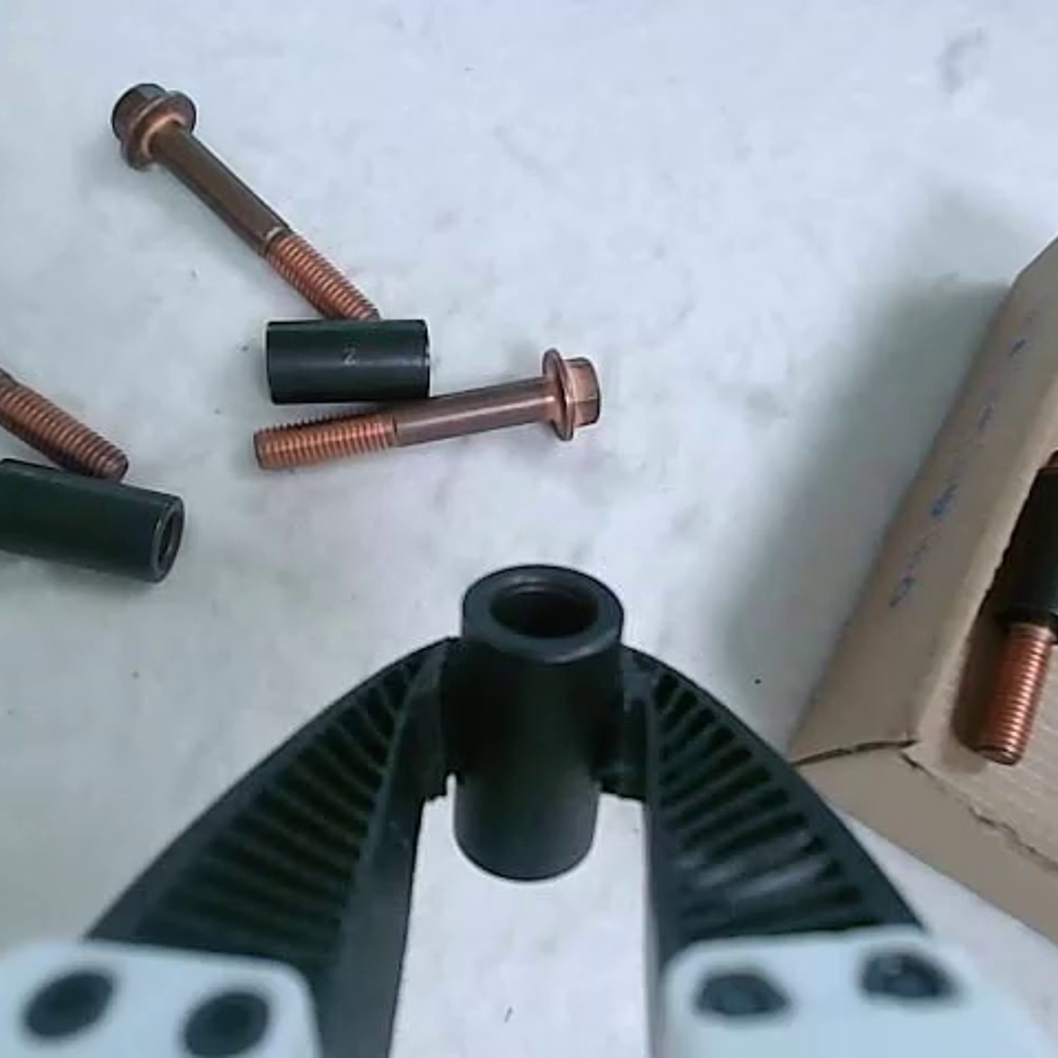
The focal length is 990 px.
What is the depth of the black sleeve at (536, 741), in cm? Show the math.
Real size ≈ 4.1 cm
Opposite edges: (527, 881), (548, 566)
Size in the image = √((548 - 527)² + (881 - 566)²) = 316 px
Distance = focal length · real size / size in the image = 990 · 4.1 / 316 = 12.8 cm
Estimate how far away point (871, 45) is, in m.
0.273
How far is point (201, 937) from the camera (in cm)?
8.3
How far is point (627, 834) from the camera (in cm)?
19.6
